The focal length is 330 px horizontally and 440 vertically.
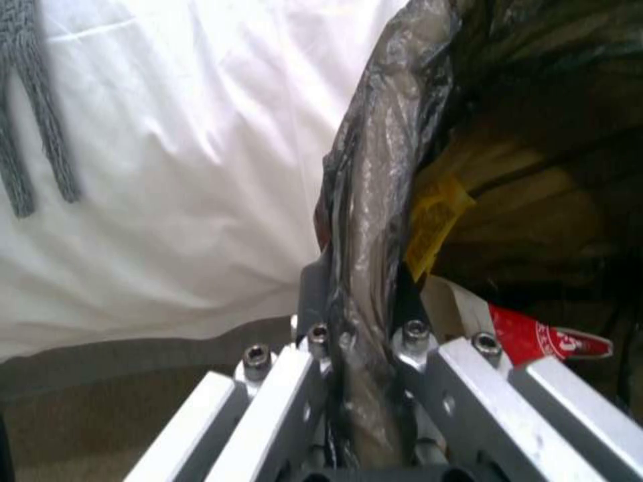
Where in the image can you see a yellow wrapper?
[433, 221]

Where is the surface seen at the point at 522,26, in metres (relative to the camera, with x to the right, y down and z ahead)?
(0.082, -0.066, 0.132)

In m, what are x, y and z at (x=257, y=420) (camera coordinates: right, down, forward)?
(-0.015, 0.031, 0.077)

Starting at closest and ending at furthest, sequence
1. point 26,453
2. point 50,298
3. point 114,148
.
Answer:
point 114,148, point 50,298, point 26,453

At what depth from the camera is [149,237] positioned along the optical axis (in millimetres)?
304

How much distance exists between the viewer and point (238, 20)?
25.0cm

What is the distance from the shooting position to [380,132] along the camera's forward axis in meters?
0.110

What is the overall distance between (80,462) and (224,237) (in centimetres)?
46.6

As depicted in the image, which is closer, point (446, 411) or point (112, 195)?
point (446, 411)

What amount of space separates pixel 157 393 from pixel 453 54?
653 mm

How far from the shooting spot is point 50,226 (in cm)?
28.9

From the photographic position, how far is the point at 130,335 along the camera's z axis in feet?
1.259

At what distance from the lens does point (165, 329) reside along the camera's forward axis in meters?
0.381

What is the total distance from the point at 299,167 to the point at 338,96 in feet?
0.180

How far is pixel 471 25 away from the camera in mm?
126

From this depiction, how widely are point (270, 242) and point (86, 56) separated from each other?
0.182 metres

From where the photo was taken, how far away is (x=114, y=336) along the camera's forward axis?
38.2 centimetres

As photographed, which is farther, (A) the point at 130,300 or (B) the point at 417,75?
(A) the point at 130,300
